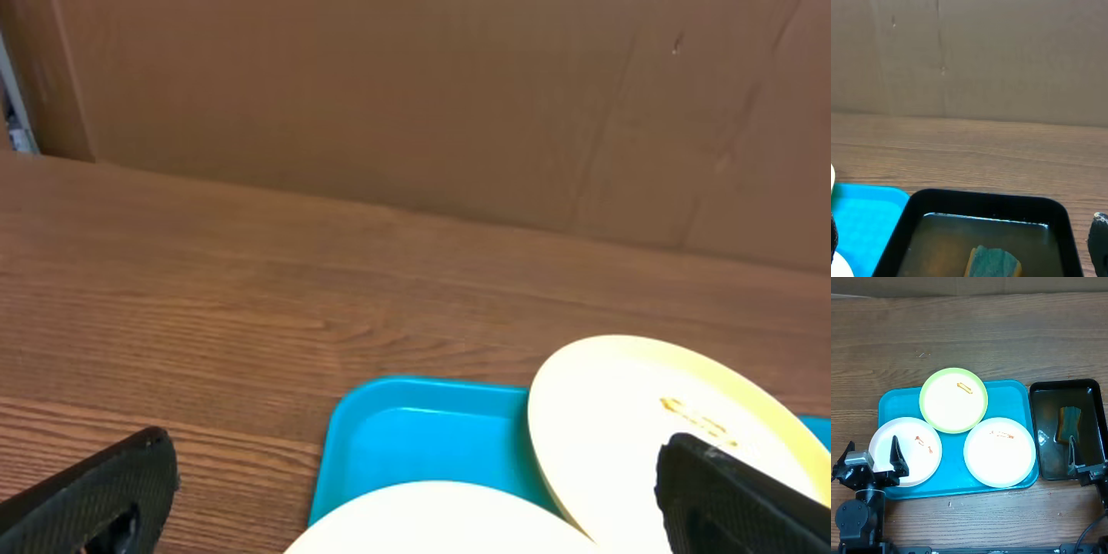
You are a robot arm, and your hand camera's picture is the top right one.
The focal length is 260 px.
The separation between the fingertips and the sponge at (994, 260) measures 21 centimetres.
